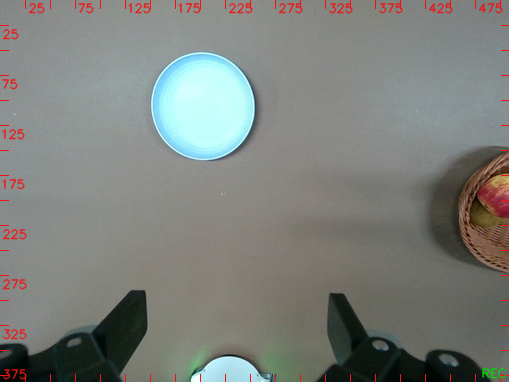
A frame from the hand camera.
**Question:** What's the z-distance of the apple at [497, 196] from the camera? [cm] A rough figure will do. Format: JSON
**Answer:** {"answer_cm": 51}

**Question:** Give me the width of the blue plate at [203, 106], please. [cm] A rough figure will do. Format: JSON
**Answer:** {"answer_cm": 20}

